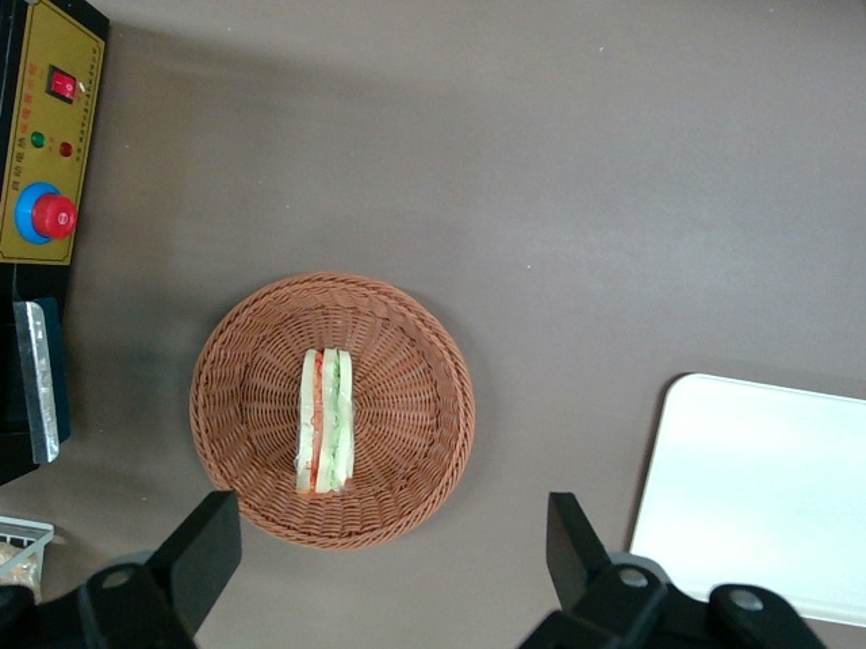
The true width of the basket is 29 cm.
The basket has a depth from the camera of 58 cm.
